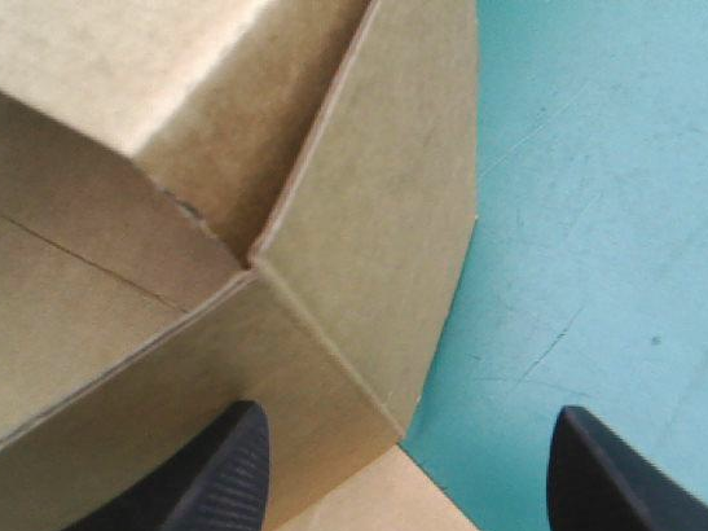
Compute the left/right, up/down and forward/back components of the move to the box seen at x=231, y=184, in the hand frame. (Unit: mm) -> That's 29 millimetres left, 51 millimetres up and 0 millimetres back.
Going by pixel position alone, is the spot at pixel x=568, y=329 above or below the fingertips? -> In the photo, the spot at pixel x=568, y=329 is above the fingertips.
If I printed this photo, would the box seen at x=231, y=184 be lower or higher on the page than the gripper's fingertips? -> The box seen at x=231, y=184 is higher in the photo.
